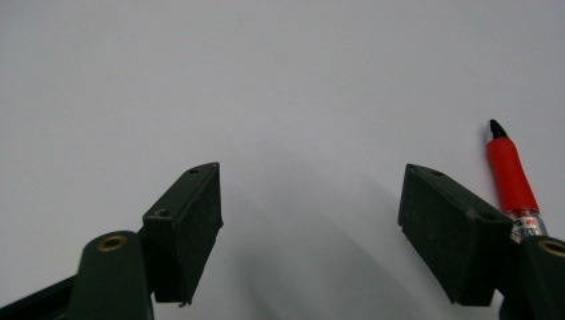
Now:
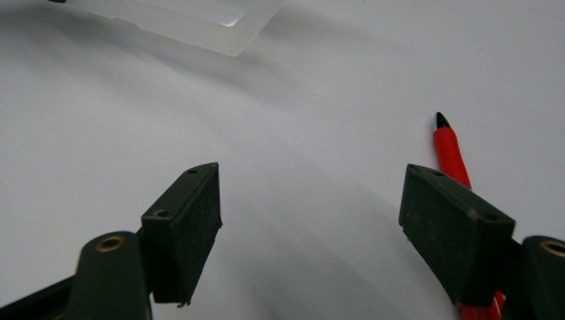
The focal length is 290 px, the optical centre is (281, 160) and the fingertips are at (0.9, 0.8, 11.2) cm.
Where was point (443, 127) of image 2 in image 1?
[499, 137]
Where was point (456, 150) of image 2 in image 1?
[516, 162]
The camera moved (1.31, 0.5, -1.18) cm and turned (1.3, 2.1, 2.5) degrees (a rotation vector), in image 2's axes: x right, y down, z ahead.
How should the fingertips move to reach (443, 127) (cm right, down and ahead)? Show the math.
Match in image 1: (499, 137)
Lens distortion: small
Without the rotation = (499, 137) rotated by (-1.3, -2.1, -2.5) degrees = (481, 135)
Shift in x = 481 - 443 = 38 px
Pixels from centre = 481 - 281 = 200 px
Depth = (focal length × move right - pixels from centre × move ahead) / shift = (290 × 1.31 - 200 × (-1.18)) / 38 = (379.9 - (-236)) / 38 = 615.9 / 38 = 16.2 cm
Right of the camera = (x - centre x) × depth / focal length = (443 - 281) × 16.2 / 290 = 9.0 cm
Down from the camera = (y - centre y) × depth / focal length = (127 - 160) × 16.2 / 290 = -1.8 cm
From the fingertips = (right, down, depth) - fingertips = (9.0, -1.8, 16.2) - (0.9, 0.8, 11.2) = (8.1, -2.6, 5.0) cm
Would closing now pinch that exact spot? no
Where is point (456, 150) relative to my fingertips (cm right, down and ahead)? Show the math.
Match in image 1: (516, 162)
Lens distortion: small
Without the rotation = (516, 162) rotated by (-1.3, -2.1, -2.5) degrees = (499, 159)
Shift in x = 499 - 456 = 43 px
Pixels from centre = 499 - 281 = 218 px
Depth = (focal length × move right - pixels from centre × move ahead) / shift = (290 × 1.31 - 218 × (-1.18)) / 43 = (379.9 - (-257.24)) / 43 = 637.14 / 43 = 14.8 cm
Right of the camera = (x - centre x) × depth / focal length = (456 - 281) × 14.8 / 290 = 8.9 cm
Down from the camera = (y - centre y) × depth / focal length = (150 - 160) × 14.8 / 290 = -0.5 cm
From the fingertips = (right, down, depth) - fingertips = (8.9, -0.5, 14.8) - (0.9, 0.8, 11.2) = (8.0, -1.3, 3.6) cm
Would closing now pinch that exact spot? no
